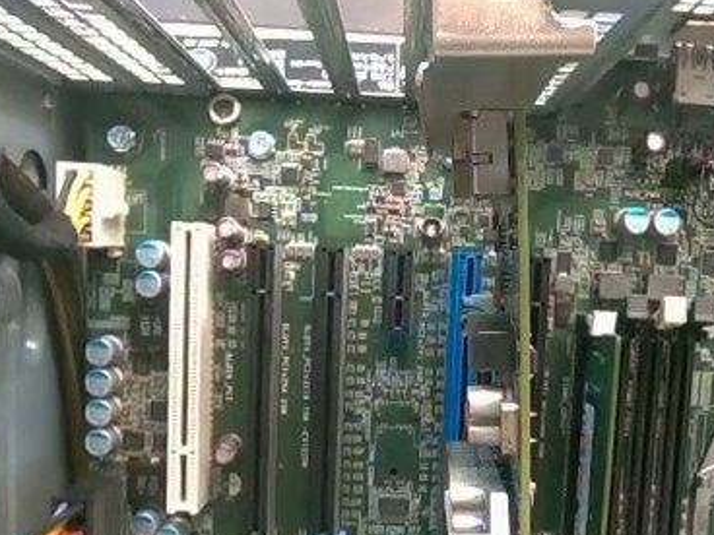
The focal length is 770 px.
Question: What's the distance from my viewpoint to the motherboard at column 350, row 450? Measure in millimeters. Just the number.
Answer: 237

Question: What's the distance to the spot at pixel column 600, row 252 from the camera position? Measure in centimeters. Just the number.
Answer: 23.2

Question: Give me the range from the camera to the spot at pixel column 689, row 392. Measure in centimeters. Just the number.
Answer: 22.5

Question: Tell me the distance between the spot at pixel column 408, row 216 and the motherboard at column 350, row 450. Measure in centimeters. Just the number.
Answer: 7.5

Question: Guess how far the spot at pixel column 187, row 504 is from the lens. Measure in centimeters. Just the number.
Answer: 22.5

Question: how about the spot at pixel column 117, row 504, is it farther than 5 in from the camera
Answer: Yes

